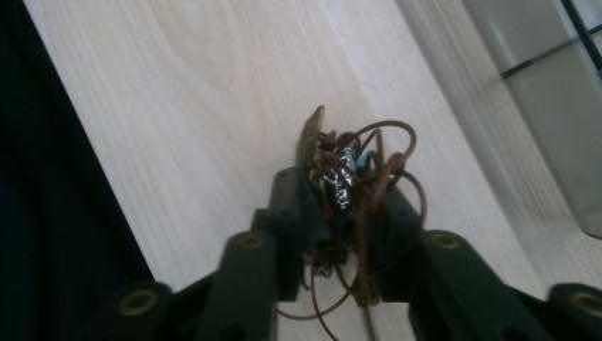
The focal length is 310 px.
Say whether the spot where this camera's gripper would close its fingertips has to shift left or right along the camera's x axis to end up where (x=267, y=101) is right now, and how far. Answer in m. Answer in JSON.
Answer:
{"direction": "left", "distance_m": 0.022}

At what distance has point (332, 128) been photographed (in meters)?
0.122

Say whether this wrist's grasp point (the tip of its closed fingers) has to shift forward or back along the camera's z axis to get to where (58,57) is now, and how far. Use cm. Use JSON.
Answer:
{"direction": "forward", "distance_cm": 1.9}

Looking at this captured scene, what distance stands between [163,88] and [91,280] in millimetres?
135

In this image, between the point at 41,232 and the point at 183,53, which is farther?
the point at 41,232

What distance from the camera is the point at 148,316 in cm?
5.3

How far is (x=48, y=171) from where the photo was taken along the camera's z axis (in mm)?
184

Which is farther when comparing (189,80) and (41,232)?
(41,232)

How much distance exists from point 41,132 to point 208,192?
13.7 centimetres

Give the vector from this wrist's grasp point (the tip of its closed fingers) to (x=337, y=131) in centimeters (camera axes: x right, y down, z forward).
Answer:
(0.6, -2.4, 1.0)

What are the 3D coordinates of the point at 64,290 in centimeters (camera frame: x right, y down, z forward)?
(-13.9, 7.0, 18.0)

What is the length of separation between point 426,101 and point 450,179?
3.2 centimetres

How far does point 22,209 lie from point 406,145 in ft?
0.691

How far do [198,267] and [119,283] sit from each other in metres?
0.098

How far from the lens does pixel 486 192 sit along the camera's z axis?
0.118 metres

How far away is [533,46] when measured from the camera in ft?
0.380

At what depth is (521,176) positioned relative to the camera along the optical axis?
0.117 meters

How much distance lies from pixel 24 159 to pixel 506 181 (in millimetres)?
249

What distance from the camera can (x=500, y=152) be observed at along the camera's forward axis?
0.117 metres

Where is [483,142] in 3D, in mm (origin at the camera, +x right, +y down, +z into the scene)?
(71, -11, 118)

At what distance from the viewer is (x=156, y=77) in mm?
128

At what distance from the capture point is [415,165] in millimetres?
120

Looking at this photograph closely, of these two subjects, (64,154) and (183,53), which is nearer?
(183,53)

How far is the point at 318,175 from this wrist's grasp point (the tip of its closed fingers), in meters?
0.022

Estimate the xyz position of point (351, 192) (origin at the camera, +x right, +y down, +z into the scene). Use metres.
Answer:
(0.015, 0.006, 0.087)
